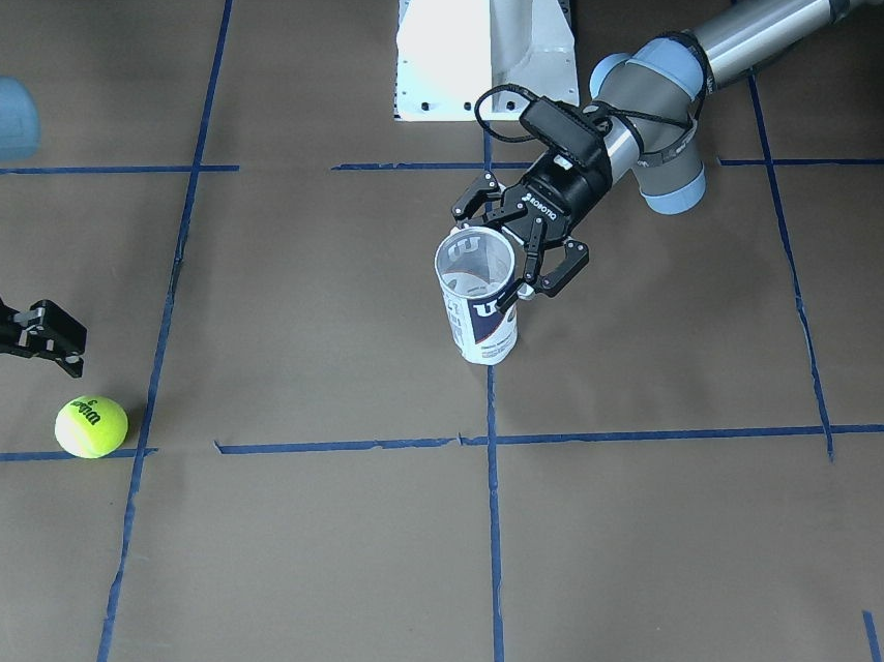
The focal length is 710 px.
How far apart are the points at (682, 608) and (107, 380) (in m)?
0.713
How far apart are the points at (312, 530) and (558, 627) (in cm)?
28.7
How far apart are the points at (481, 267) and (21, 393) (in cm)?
56.3
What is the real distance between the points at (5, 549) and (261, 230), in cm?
45.7
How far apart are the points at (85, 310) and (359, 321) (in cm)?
33.6
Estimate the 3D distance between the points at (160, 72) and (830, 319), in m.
0.998
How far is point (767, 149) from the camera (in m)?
1.028
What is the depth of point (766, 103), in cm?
106.4
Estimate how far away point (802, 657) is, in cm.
75.1
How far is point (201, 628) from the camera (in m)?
0.743
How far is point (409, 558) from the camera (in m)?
0.779
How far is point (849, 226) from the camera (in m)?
0.980
